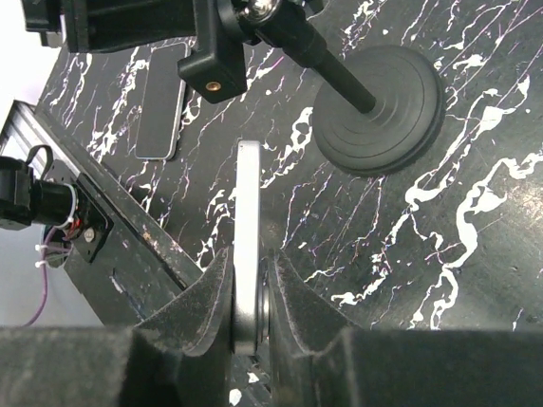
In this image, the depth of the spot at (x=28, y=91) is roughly 76.5 cm.
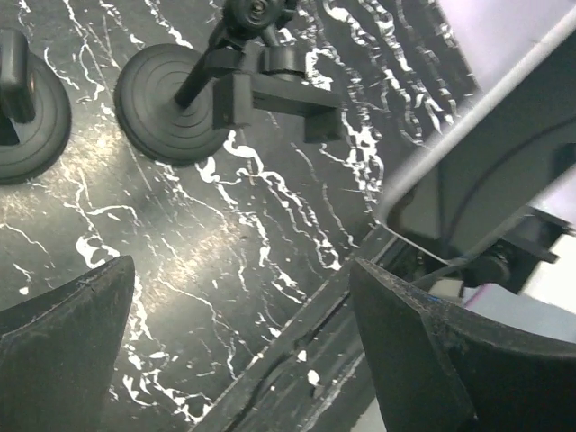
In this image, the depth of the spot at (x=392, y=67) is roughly 52.4 cm.
